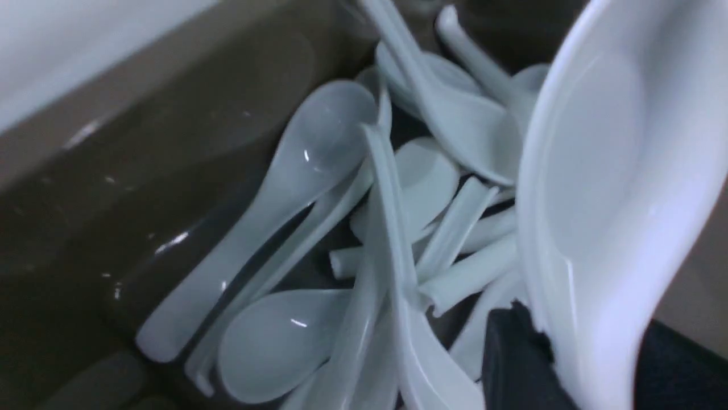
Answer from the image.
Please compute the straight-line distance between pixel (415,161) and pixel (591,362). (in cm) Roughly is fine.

Approx. 15 cm

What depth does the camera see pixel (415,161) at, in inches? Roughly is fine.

Approx. 9 in

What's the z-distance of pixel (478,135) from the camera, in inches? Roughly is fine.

Approx. 10 in

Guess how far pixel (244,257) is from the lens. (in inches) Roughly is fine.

Approx. 9 in

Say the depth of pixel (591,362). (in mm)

Approx. 97 mm

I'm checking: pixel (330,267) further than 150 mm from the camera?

Yep

